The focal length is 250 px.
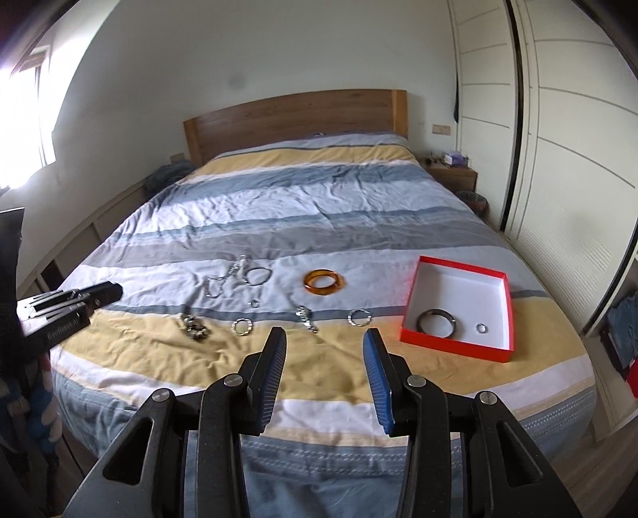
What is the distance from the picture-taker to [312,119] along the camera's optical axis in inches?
63.83

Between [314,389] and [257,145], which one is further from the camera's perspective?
[257,145]

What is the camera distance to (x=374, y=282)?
505 mm

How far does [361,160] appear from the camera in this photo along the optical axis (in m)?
1.373

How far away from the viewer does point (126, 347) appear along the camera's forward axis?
0.390 m

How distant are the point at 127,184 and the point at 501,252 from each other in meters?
2.436

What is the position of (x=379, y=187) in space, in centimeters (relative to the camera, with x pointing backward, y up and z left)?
(-99.0, 35.4, -23.2)

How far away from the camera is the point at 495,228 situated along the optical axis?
138.2cm

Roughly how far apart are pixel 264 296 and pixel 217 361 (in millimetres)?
177

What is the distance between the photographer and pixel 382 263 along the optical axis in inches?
21.43

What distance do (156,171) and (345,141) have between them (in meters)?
1.715

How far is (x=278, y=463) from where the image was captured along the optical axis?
0.797ft

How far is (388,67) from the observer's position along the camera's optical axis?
137.5cm

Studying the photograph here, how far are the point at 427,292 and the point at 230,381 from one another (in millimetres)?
456

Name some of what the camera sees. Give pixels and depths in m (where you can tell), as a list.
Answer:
- striped bed cover [319, 223]: 0.738 m
- red box [455, 347]: 0.340 m
- small silver ring [481, 328]
- wooden headboard [295, 116]: 1.606 m
- nightstand [453, 169]: 1.532 m
- dark bangle [437, 322]

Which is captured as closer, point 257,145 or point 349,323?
point 349,323

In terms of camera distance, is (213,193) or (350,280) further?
(213,193)

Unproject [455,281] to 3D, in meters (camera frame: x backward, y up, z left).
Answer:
(-0.475, -0.022, -0.281)
